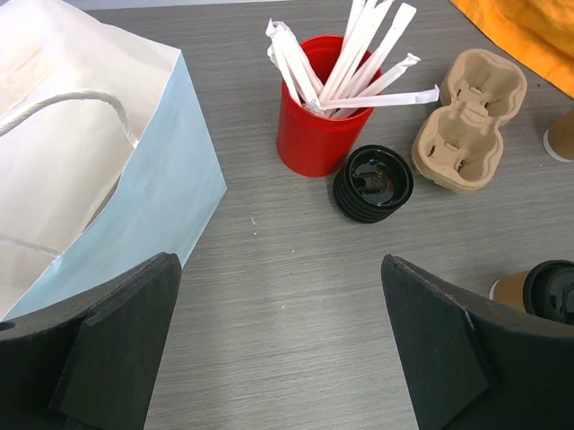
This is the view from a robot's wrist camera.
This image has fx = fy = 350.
1. From this vantage point, how far off is pixel (560, 292) in cm? No need to be exact.
37 cm
2. Find the depth of the bag at (134, 178). Answer in cm. No need to be exact.
22 cm
3. Find the distance between pixel (169, 207) and the camera. Answer in cm. No need to be exact.
30 cm
4. i need the depth for pixel (190, 142)
Answer in cm. No need to be exact.
29 cm
